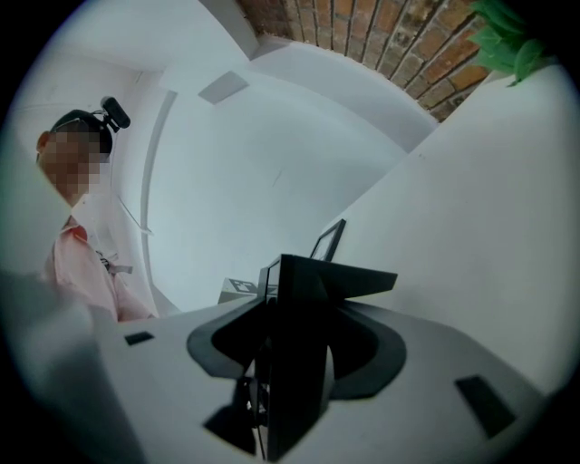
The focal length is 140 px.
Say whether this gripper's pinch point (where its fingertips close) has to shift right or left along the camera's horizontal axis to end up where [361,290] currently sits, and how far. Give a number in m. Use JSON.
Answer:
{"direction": "right", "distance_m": 0.062}

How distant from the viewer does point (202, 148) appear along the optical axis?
0.649 meters

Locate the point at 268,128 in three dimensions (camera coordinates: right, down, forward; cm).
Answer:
(-12.1, -48.8, 56.4)

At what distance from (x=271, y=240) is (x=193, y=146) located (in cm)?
76.4

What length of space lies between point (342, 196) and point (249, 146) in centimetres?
51.6

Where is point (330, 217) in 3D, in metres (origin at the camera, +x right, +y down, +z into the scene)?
(0.173, -0.055, 0.634)

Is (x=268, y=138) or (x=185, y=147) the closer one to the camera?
(x=268, y=138)

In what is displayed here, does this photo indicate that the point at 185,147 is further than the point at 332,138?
Yes

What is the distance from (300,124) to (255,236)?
612 mm

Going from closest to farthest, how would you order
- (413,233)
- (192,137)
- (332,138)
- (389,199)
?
(413,233) < (389,199) < (332,138) < (192,137)

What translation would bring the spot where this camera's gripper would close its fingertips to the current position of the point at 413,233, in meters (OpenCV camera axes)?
(0.149, -0.049, 0.025)

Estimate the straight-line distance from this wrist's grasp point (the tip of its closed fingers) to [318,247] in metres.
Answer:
0.340

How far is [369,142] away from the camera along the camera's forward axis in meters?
0.462

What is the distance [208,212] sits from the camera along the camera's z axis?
76.7cm

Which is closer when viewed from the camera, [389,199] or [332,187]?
[389,199]

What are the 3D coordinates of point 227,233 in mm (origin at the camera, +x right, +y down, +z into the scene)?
(-401, 23, 782)

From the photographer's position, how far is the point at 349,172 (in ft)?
1.821

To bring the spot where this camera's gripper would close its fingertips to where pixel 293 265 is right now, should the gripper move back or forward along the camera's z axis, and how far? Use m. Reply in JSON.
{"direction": "back", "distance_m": 0.024}

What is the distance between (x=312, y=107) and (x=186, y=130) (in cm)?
79.4

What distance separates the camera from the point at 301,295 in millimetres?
83

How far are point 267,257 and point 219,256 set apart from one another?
0.364 meters

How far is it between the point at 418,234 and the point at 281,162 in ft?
2.010

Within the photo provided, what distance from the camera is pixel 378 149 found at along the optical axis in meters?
0.458

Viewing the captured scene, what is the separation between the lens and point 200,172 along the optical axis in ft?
2.287

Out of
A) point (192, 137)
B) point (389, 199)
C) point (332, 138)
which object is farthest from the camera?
point (192, 137)

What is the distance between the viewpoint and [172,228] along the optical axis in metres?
0.886

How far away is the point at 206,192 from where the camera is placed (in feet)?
2.392
